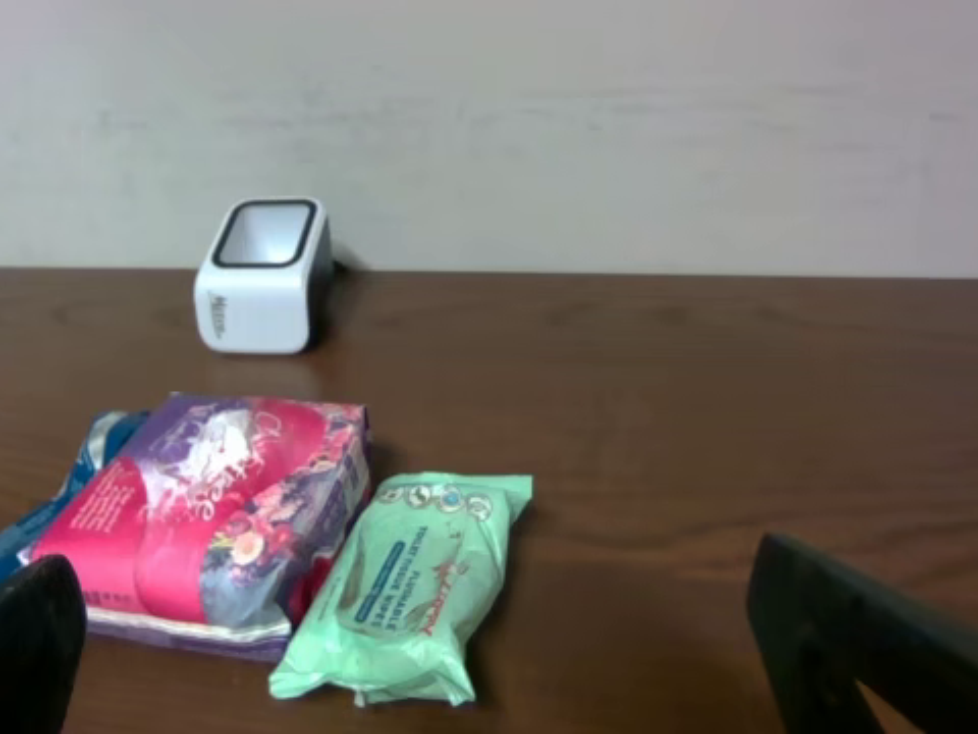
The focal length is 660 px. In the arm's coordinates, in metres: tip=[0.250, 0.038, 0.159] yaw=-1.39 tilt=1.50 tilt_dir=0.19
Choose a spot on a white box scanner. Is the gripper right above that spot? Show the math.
White box scanner: at (269, 264)
Going straight down, the gripper lands: below the picture
Gap right in the picture ≈ -0.106 m
Gap up in the picture ≈ 0.390 m
Picture right, in the arm's axes = (cos(yaw), sin(yaw)) = (cos(-1.39), sin(-1.39)) = (0.180, -0.984)
Picture up, in the arm's axes = (-sin(yaw), cos(yaw)) = (0.984, 0.180)
Move = gap right * picture right + gap up * picture up = -0.106 * (0.180, -0.984) + 0.390 * (0.984, 0.180) = (0.365, 0.175) m
New position = tip + move = (0.250, 0.038) + (0.365, 0.175) = (0.615, 0.213) m
Distance to move = sqrt(0.365^2 + 0.175^2) = 0.405 m
Lined up (within 0.02 m)? 0.405 >= 0.02, so no
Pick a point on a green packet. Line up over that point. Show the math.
Green packet: at (410, 590)
Going straight down, the gripper lands: below the picture
Gap right in the picture ≈ -0.007 m
Gap up in the picture ≈ 0.124 m
Picture right, in the arm's axes = (cos(yaw), sin(yaw)) = (cos(-1.39), sin(-1.39)) = (0.180, -0.984)
Picture up, in the arm's axes = (-sin(yaw), cos(yaw)) = (0.984, 0.180)
Move = gap right * picture right + gap up * picture up = -0.007 * (0.180, -0.984) + 0.124 * (0.984, 0.180) = (0.121, 0.029) m
New position = tip + move = (0.250, 0.038) + (0.121, 0.029) = (0.371, 0.067) m
Distance to move = sqrt(0.121^2 + 0.029^2) = 0.124 m
Already lined up (within 0.02 m)? 0.124 >= 0.02, so no
